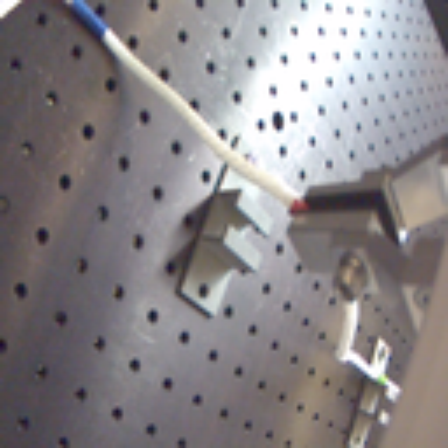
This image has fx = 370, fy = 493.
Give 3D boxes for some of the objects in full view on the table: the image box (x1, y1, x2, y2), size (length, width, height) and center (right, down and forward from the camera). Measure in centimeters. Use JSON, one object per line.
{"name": "gray plastic bracket", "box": [178, 172, 273, 315], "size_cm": [6.8, 3.2, 2.9], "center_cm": [0.3, 0.9, 22.4]}

